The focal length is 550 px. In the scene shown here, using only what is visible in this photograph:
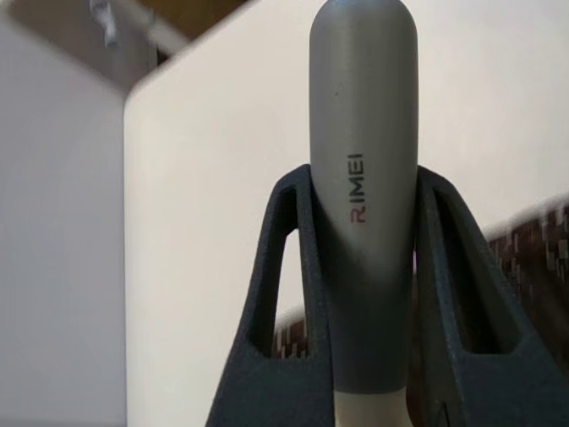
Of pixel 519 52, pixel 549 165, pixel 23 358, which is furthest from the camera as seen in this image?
pixel 23 358

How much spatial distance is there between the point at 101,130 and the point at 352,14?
61.3 cm

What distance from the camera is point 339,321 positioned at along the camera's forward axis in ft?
0.38

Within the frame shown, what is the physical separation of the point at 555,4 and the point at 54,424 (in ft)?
1.69

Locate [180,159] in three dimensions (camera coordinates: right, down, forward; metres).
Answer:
(-0.112, -0.059, 0.607)

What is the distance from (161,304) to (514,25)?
40.2 centimetres

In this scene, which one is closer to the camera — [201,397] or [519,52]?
[519,52]

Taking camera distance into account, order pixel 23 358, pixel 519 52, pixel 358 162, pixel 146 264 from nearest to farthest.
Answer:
pixel 358 162 → pixel 519 52 → pixel 23 358 → pixel 146 264

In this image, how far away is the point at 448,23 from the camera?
17.49 inches

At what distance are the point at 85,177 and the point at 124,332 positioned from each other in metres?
0.18

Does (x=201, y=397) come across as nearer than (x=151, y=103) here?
Yes

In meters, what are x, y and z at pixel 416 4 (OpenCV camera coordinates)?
(0.117, -0.185, 0.474)

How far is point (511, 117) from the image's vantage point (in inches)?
14.97

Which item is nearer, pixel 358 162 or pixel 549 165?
pixel 358 162

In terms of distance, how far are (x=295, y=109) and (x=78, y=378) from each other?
31.3cm

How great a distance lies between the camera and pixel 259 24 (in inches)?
23.79

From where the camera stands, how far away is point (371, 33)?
10.3 cm

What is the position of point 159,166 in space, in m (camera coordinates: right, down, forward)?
(-0.139, -0.053, 0.627)

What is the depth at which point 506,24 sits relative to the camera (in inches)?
16.12

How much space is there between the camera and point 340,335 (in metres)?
0.12

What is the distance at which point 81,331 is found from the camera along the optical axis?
1.709ft

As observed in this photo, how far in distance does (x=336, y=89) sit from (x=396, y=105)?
0.040 feet

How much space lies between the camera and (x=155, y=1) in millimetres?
2671
